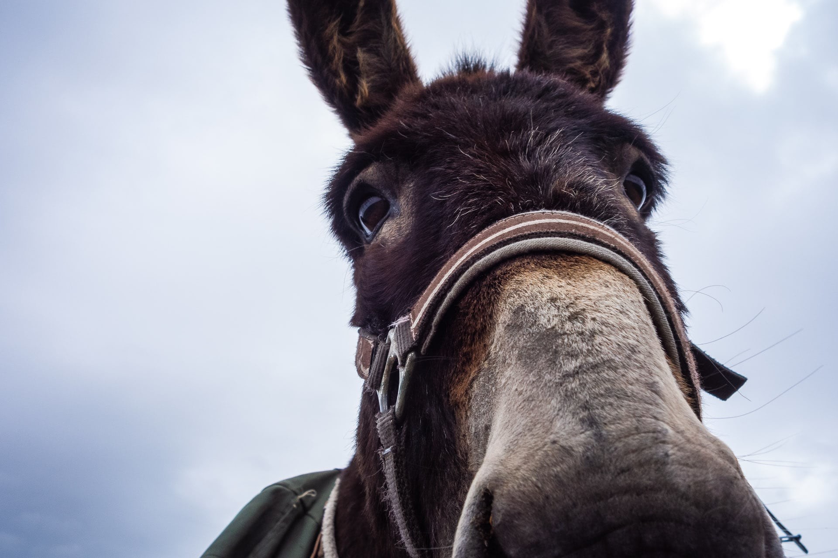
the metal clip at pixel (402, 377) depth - 405 mm
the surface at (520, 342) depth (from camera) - 320 mm
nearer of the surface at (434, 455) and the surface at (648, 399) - The surface at (648, 399)
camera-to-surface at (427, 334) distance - 392 mm
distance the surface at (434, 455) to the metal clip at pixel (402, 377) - 54 mm
